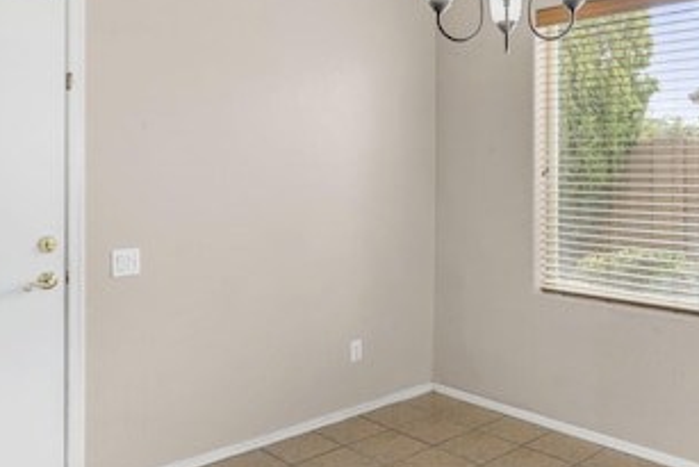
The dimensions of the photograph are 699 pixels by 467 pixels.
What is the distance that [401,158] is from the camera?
426 cm

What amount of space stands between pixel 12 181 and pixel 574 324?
104 inches

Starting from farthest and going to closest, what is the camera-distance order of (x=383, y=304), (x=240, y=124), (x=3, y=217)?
(x=383, y=304), (x=240, y=124), (x=3, y=217)

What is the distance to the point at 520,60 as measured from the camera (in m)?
3.84

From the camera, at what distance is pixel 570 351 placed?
12.2ft

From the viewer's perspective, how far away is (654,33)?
129 inches

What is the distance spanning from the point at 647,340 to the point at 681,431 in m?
0.42

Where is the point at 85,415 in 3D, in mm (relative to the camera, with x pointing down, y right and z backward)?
(734, -1066, -3230)

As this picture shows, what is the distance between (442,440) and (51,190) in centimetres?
219

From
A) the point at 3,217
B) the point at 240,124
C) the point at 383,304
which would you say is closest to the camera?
the point at 3,217

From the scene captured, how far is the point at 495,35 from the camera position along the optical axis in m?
3.97

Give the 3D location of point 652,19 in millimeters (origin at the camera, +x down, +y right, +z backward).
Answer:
(-1025, 1456, -3277)

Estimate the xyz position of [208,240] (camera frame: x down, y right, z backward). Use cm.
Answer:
(2, -64, -351)

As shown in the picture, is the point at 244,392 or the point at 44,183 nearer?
the point at 44,183

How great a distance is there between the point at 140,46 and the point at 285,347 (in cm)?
164

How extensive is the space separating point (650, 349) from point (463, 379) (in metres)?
1.28

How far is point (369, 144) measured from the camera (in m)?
4.11

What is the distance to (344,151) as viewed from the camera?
13.2ft

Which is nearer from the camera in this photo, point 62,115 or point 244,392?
point 62,115

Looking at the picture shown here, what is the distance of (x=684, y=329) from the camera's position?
3.22 meters

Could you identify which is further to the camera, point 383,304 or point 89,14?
point 383,304

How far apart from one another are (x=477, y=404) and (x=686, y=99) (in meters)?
2.09

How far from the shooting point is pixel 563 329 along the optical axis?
375 cm
